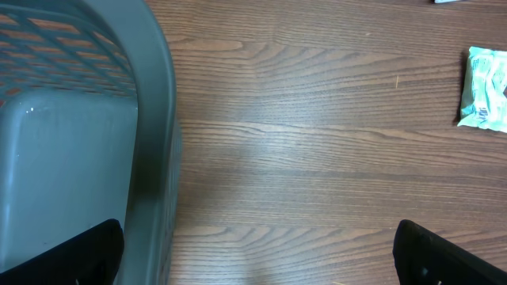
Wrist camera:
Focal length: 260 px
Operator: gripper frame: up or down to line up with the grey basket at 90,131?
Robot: Down.
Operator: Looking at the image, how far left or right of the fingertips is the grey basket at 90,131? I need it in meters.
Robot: Left: 0.230 meters.
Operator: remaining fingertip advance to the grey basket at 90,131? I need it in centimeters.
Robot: ~25.9 centimeters.
